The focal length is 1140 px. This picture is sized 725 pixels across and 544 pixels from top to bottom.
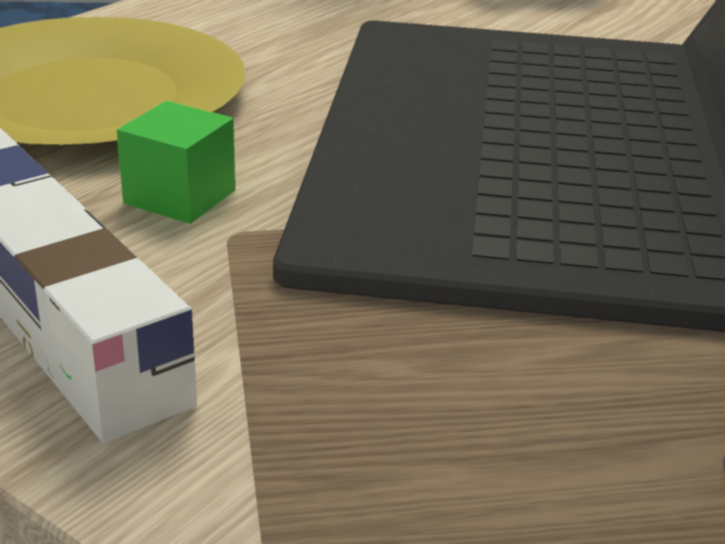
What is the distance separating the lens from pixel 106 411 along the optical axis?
39.4 cm

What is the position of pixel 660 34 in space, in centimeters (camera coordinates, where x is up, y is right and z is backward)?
(16.1, 20.1, -77.2)

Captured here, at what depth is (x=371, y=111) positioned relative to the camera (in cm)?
61.8

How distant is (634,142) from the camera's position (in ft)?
1.947

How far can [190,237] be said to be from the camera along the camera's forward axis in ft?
1.717

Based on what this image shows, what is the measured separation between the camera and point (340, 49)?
2.388 ft

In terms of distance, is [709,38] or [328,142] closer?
[328,142]

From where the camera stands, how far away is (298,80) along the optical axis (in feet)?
2.241

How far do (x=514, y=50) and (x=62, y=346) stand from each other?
1.283 feet

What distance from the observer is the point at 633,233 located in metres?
0.513

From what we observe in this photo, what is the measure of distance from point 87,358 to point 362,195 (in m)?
0.189

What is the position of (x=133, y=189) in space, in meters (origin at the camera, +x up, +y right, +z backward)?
(0.039, -0.108, -0.540)

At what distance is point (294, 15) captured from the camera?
778 mm

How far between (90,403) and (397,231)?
169 mm

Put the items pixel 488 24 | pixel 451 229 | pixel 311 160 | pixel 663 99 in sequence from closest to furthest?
1. pixel 451 229
2. pixel 311 160
3. pixel 663 99
4. pixel 488 24

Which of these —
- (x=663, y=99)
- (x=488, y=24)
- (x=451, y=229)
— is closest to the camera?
(x=451, y=229)

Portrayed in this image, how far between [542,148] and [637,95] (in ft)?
0.311

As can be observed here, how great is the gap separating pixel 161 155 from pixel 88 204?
0.167ft

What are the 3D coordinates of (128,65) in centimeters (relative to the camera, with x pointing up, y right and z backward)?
(12.3, -14.0, -68.3)

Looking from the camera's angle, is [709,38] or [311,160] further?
[709,38]

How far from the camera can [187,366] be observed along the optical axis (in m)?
0.407

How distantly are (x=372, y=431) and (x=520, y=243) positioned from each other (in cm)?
13.2
